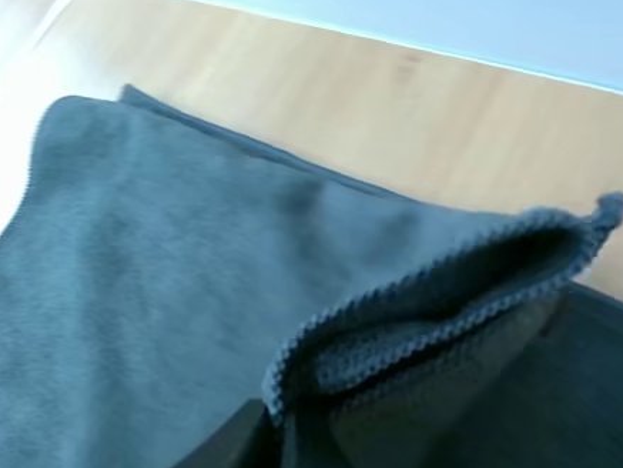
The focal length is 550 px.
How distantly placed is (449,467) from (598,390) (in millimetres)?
52

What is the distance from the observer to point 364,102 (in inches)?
10.37

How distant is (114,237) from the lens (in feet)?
0.964

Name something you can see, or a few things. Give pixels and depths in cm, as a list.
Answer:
- stitched hem [426,313]: 13.0 cm

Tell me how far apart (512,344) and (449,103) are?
4.67 inches

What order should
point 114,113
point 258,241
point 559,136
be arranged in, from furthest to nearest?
1. point 114,113
2. point 258,241
3. point 559,136

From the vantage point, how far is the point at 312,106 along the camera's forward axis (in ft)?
0.915

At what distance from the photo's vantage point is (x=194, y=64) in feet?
1.125

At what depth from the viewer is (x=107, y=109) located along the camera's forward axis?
1.088ft

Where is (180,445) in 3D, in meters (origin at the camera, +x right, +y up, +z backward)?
(-0.051, -0.083, -0.213)

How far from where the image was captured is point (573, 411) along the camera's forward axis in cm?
15.8

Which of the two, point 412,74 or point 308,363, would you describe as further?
point 412,74

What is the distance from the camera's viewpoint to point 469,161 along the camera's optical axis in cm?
22.1

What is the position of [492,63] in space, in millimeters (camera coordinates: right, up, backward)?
(78, 73, -237)

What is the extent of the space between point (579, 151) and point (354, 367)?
13.4 centimetres

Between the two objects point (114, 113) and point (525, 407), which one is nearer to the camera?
point (525, 407)

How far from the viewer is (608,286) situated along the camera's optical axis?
0.573ft

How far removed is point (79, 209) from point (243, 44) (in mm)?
132
